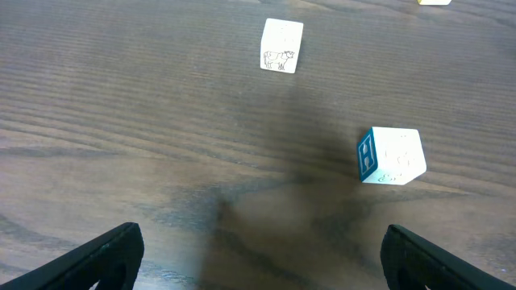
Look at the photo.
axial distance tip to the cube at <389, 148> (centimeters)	7.7
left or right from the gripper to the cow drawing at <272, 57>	right
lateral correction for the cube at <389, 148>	right
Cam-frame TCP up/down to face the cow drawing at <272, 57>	up
